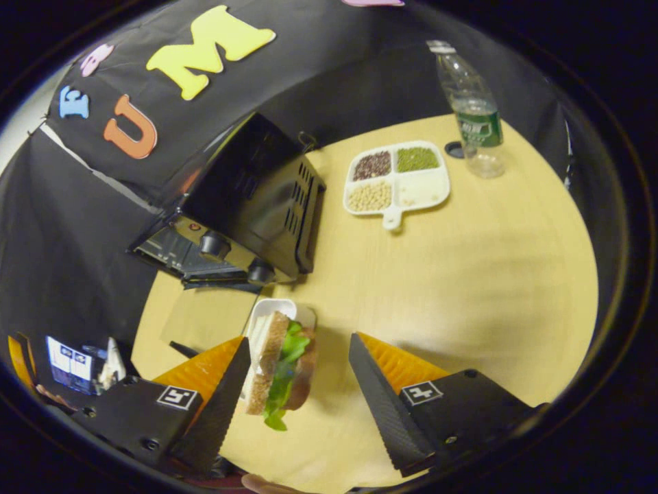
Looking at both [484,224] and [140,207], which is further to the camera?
[140,207]

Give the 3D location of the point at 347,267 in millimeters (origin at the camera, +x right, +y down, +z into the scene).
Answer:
(24, 29, 276)

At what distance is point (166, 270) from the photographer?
39.2 cm

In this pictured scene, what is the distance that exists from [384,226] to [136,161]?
108.3 centimetres

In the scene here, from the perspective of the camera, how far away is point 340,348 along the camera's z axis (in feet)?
0.723

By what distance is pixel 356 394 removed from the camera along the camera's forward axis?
17.9 cm

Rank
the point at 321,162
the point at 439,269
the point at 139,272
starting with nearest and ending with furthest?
the point at 439,269, the point at 321,162, the point at 139,272

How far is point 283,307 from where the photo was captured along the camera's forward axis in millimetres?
253

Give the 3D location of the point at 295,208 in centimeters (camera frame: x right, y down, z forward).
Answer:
(-4.4, -5.9, 29.4)

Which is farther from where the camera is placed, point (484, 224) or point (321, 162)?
point (321, 162)

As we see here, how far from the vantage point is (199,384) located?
0.225ft

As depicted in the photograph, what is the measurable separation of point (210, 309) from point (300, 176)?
0.322 m

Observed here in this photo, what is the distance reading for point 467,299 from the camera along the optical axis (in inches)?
7.17

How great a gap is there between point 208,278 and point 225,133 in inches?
11.64

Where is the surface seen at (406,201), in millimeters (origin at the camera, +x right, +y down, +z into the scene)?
(101, -66, 267)

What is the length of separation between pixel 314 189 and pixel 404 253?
18.8cm

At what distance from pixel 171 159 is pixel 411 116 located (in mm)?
844

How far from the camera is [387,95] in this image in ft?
1.268

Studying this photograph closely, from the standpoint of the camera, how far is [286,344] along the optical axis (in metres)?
0.140

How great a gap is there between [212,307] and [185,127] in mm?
633

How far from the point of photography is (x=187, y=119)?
1.541 ft

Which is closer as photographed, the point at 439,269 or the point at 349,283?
the point at 439,269

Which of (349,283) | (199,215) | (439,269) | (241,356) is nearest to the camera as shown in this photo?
(241,356)
